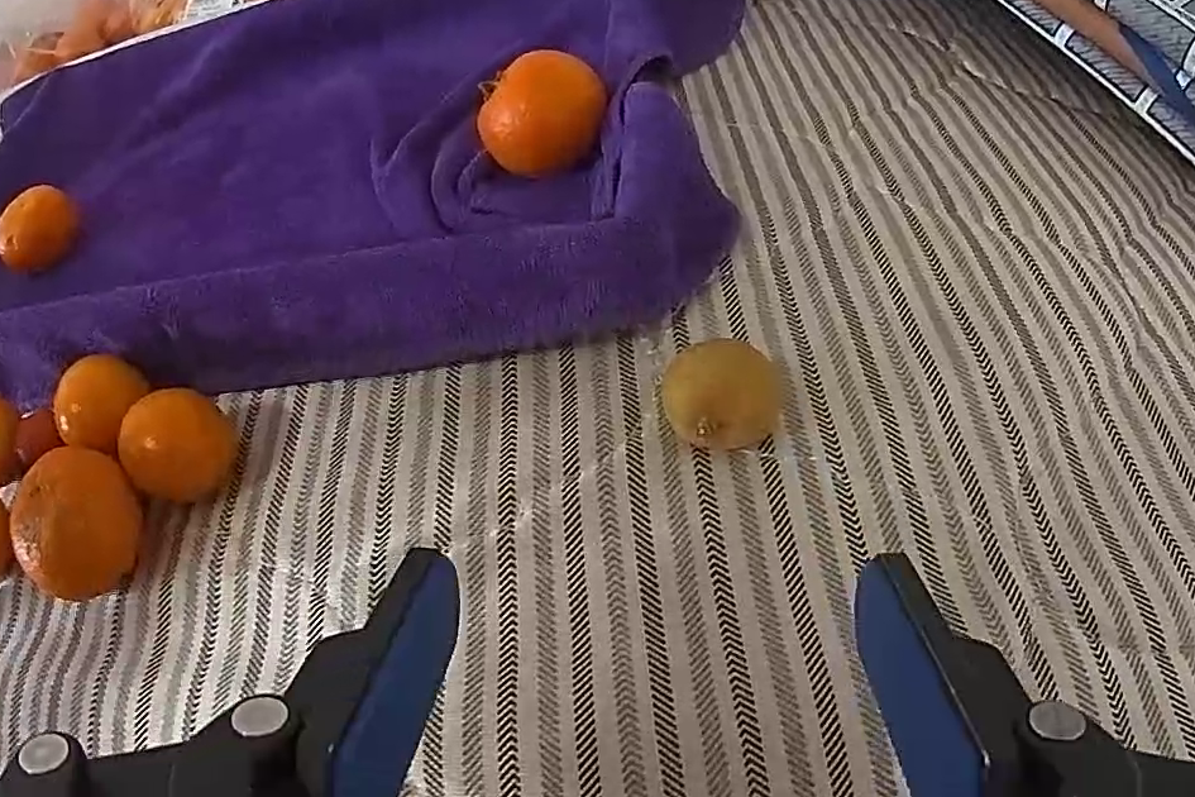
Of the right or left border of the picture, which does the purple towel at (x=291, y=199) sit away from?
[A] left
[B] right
[B]
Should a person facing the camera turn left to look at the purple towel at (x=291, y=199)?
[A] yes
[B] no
[B]
